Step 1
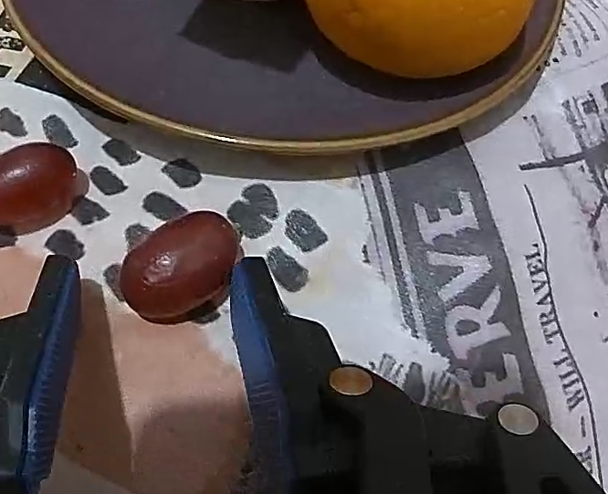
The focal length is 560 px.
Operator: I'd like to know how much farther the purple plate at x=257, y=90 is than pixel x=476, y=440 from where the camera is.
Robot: The purple plate at x=257, y=90 is 66 mm farther back.
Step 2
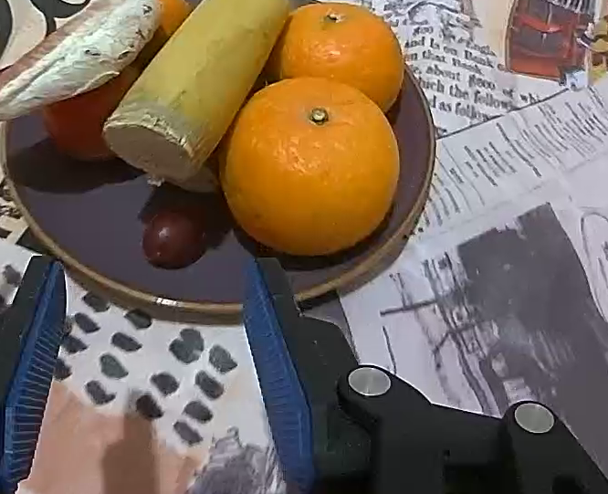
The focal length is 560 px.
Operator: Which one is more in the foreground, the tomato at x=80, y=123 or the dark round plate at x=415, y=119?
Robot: The tomato.
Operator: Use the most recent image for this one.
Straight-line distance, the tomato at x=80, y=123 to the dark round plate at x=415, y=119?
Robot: Estimated: 148 mm.
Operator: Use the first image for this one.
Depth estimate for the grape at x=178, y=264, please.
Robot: Maybe 118 mm.
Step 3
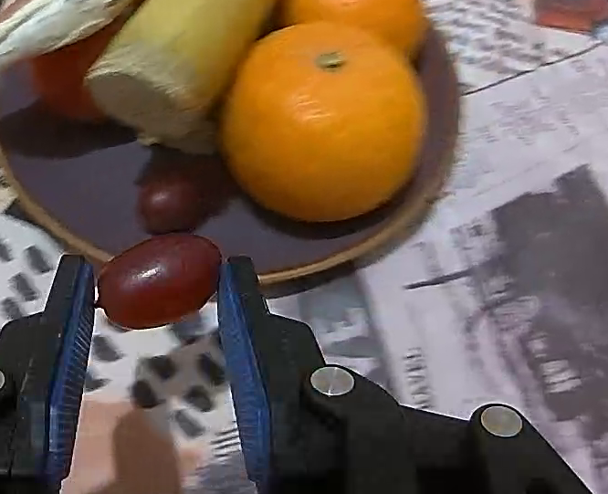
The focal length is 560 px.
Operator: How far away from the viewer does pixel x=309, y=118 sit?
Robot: Its depth is about 160 mm.
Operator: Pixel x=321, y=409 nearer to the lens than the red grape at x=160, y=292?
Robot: Yes.
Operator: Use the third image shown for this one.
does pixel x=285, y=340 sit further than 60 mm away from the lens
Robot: Yes.
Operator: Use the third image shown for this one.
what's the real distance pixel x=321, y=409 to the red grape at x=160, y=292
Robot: About 49 mm apart.
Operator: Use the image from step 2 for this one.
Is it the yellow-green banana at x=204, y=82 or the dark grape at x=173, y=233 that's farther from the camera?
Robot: Farther: the dark grape
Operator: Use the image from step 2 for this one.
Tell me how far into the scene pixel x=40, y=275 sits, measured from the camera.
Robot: It's 103 mm away.
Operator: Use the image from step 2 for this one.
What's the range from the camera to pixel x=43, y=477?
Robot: The depth is 166 mm.
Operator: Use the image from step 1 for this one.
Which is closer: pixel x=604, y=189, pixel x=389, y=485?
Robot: Pixel x=389, y=485.
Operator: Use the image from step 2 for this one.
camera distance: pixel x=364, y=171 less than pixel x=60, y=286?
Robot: No.
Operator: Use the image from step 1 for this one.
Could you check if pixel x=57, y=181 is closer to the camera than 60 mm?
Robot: No.
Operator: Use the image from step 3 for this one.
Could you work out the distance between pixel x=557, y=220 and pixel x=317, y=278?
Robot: It comes to 98 mm.
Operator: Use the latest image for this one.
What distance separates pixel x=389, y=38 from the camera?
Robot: Estimated at 202 mm.
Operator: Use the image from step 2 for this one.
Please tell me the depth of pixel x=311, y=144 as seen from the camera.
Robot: Depth: 187 mm.
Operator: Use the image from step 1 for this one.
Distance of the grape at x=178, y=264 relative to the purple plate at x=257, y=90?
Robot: Estimated: 54 mm.
